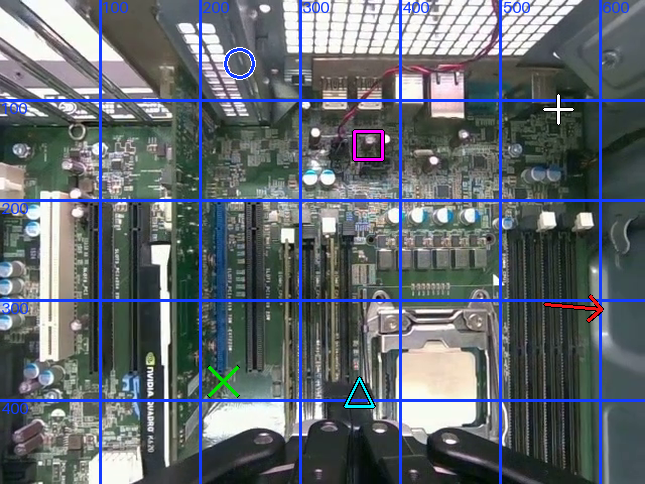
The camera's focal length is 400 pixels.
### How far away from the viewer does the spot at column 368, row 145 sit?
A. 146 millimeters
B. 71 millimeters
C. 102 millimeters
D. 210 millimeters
D

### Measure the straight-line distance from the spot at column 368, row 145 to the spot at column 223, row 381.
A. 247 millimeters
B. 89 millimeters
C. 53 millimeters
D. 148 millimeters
D

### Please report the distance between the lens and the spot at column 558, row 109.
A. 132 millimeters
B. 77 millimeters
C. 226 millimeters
C

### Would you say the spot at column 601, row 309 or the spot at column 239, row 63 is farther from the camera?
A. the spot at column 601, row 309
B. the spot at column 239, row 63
A

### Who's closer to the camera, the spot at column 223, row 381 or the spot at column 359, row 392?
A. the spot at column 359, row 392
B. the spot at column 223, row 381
A

